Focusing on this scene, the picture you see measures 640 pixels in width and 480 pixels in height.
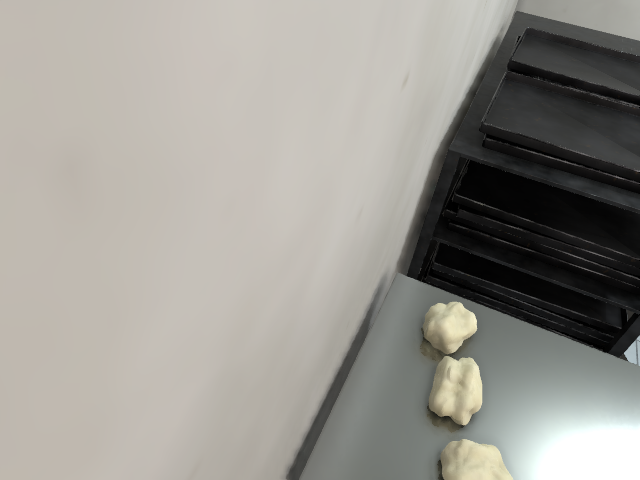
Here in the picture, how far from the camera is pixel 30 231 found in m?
0.15

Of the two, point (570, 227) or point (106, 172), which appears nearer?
point (106, 172)

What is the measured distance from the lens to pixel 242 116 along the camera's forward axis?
0.804 ft

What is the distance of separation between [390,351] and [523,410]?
0.28 m

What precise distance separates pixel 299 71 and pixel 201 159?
10.0 cm

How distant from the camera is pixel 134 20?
15.6cm

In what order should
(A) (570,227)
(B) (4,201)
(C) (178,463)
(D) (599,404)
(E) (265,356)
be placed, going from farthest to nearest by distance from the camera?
(A) (570,227)
(D) (599,404)
(E) (265,356)
(C) (178,463)
(B) (4,201)

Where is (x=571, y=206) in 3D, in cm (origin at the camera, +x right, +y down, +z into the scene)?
(76.2, -10.2, 152.2)

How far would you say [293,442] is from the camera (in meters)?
0.81

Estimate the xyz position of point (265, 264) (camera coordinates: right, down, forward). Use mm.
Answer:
(-39, 17, 358)

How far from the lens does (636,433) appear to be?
97.7 cm

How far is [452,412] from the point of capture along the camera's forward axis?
930 mm

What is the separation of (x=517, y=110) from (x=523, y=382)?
79.5 cm

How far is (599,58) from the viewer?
1.84 m

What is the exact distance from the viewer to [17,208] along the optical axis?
0.14m

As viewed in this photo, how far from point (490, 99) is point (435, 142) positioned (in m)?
0.45

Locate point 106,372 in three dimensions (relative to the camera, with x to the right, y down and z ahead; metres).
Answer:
(-0.091, 0.056, 0.213)

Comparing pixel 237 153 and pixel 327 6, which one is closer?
pixel 237 153

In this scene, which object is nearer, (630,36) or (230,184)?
(230,184)

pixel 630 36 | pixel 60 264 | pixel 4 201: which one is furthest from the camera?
pixel 630 36

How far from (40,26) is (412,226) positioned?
143.7 centimetres

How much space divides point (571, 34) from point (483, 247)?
4.089 feet

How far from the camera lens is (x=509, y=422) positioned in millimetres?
964
